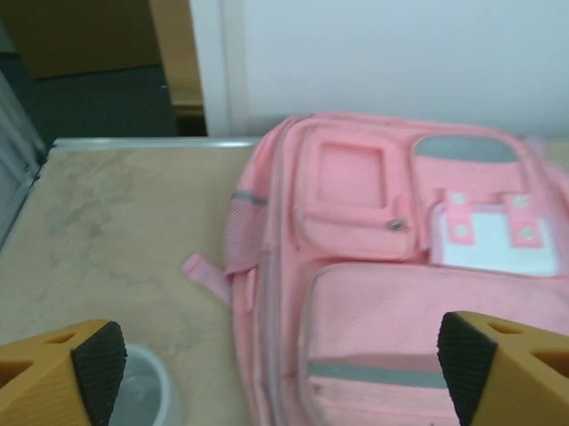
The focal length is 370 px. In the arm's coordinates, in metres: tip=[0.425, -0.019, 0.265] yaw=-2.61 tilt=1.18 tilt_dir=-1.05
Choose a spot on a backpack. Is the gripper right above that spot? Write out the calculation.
Backpack: at (354, 198)
Where the gripper would land: below the image
Gap right in the image ≈ 0.079 m
Gap up in the image ≈ 0.207 m
Image right, in the arm's axes = (cos(yaw), sin(yaw)) = (cos(-2.61), sin(-2.61)) = (-0.862, -0.507)
Image up, in the arm's axes = (-sin(yaw), cos(yaw)) = (0.507, -0.862)
Move = gap right · image right + gap up · image up = 0.079 · (-0.862, -0.507) + 0.207 · (0.507, -0.862) = (0.037, -0.218) m
New position = tip + move = (0.425, -0.019) + (0.037, -0.218) = (0.462, -0.237) m
Distance to move = √(0.037² + (-0.218)²) = 0.221 m
Lined up (within 0.02 m)? 0.221 ≥ 0.02, so no
